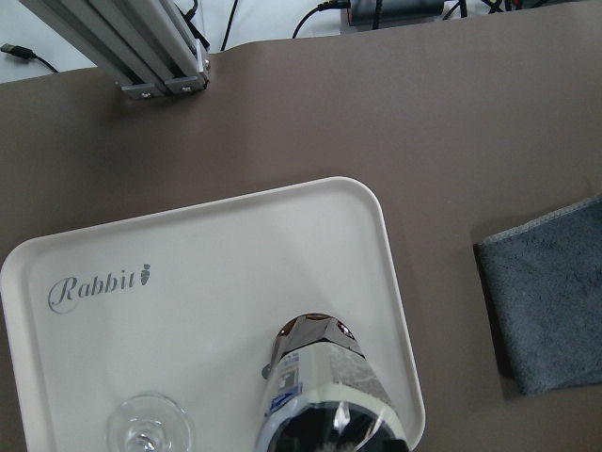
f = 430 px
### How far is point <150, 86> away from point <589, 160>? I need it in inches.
roughly 13.8 in

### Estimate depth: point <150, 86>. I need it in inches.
roughly 13.3 in

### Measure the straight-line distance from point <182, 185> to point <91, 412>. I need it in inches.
roughly 7.7 in

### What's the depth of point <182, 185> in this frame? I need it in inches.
roughly 14.0 in

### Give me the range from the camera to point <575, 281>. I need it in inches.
roughly 13.0 in

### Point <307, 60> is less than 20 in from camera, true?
yep

